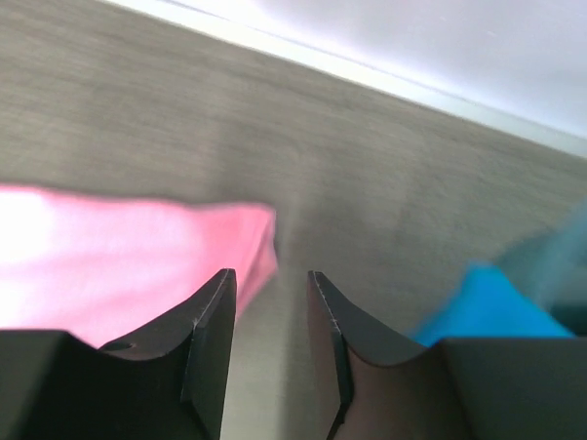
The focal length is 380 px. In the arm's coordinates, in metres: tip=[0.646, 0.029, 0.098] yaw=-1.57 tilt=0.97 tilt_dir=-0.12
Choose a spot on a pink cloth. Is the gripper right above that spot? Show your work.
Pink cloth: at (109, 263)
Going straight down, the gripper lands at: (253, 275)
Error right in the image: about -0.072 m
Error up in the image: about 0.006 m
Image right, in the arm's axes = (cos(yaw), sin(yaw)) = (cos(-1.57), sin(-1.57)) = (0.001, -1.000)
Image up, in the arm's axes = (-sin(yaw), cos(yaw)) = (1.000, 0.001)
Move = error right * image right + error up * image up = -0.072 * (0.001, -1.000) + 0.006 * (1.000, 0.001) = (0.006, 0.072) m
New position = tip + move = (0.646, 0.029) + (0.006, 0.072) = (0.652, 0.101) m
Length of the move = sqrt(0.006^2 + 0.072^2) = 0.072 m
Lined up (within 0.02 m)? 0.072 >= 0.02, so no
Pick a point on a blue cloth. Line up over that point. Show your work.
Blue cloth: at (489, 302)
Going straight down, the gripper lands at: (253, 275)
Error right in the image: about 0.060 m
Error up in the image: about -0.006 m
Image right, in the arm's axes = (cos(yaw), sin(yaw)) = (cos(-1.57), sin(-1.57)) = (0.001, -1.000)
Image up, in the arm's axes = (-sin(yaw), cos(yaw)) = (1.000, 0.001)
Move = error right * image right + error up * image up = 0.060 * (0.001, -1.000) + (-0.006) * (1.000, 0.001) = (-0.006, -0.060) m
New position = tip + move = (0.646, 0.029) + (-0.006, -0.060) = (0.640, -0.031) m
Length of the move = sqrt((-0.006)^2 + (-0.060)^2) = 0.060 m
Lined up already (within 0.02 m)? 0.060 >= 0.02, so no
